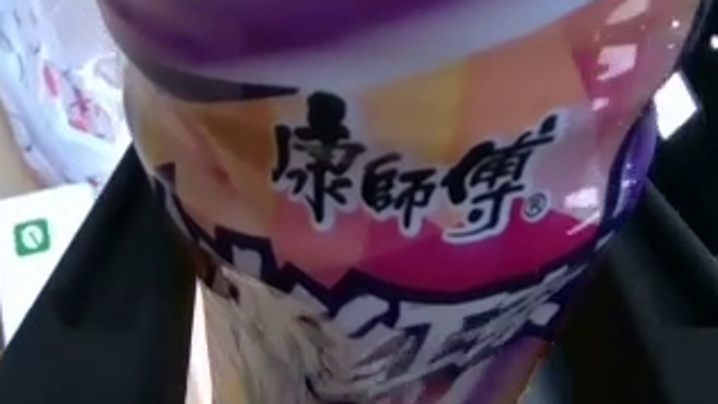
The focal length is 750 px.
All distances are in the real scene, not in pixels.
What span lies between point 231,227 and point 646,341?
0.150 ft

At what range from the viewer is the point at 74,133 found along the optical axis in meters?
0.519

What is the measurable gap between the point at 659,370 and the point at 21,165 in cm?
44.3

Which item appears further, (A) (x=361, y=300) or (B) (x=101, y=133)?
(B) (x=101, y=133)

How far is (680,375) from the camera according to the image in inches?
3.17

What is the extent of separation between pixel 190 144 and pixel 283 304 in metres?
0.021

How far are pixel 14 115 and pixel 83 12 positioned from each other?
0.257 metres

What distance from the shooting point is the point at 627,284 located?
90 millimetres

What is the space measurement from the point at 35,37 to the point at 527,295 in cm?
56.2

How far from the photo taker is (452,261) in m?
0.076

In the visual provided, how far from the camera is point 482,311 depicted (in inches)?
3.29

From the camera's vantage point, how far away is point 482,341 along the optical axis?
0.088 m

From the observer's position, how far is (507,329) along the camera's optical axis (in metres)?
0.088

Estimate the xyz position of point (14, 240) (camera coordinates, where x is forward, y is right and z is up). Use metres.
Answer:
(0.376, -0.175, -0.020)

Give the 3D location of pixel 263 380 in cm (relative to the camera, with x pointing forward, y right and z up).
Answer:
(9.6, -1.2, -2.2)

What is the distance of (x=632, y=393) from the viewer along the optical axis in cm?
8.6

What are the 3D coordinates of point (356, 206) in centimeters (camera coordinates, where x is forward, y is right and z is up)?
(7.0, 0.0, 0.0)

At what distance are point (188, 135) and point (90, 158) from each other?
482 millimetres

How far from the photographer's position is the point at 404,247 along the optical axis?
0.242 ft
